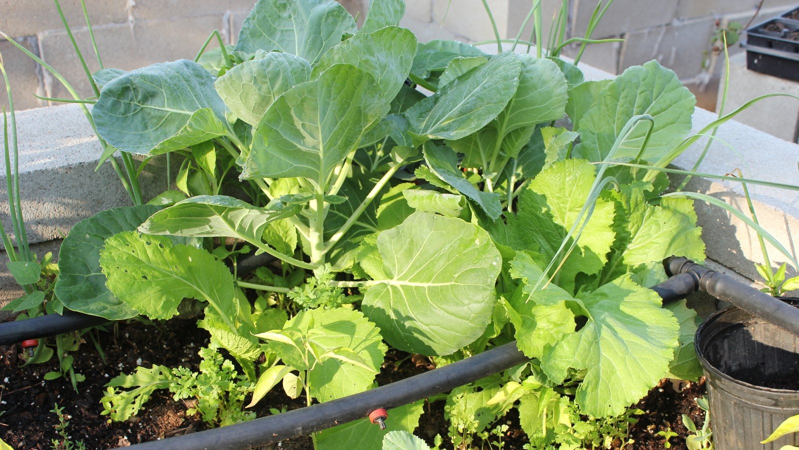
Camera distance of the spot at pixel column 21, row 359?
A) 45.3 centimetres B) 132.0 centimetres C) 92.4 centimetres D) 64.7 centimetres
C)
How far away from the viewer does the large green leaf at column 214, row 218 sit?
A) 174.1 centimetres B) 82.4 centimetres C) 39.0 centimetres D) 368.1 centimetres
B)
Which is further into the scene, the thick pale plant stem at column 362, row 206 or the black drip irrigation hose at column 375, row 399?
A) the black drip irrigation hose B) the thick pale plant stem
B)
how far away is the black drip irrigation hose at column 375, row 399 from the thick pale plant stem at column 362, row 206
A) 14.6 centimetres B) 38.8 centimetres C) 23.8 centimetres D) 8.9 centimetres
C)
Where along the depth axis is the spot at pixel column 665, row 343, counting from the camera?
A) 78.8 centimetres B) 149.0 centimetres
A)
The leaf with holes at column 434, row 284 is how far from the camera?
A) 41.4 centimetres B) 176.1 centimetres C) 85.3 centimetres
C)
